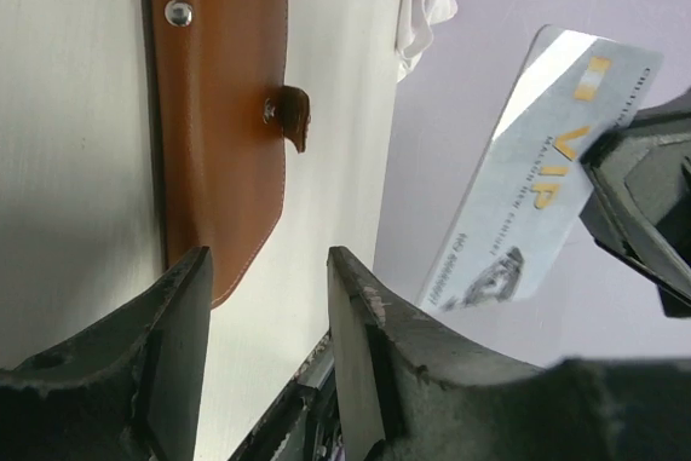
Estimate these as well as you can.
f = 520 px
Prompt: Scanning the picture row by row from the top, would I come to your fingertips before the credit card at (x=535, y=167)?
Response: No.

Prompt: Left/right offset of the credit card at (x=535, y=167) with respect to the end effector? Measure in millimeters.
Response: Looks like 74 mm to the right.

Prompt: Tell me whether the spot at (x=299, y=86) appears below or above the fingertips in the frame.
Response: The spot at (x=299, y=86) appears above the fingertips in the frame.

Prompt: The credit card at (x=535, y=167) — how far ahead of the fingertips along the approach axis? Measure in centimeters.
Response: 1.6 cm along the approach axis.

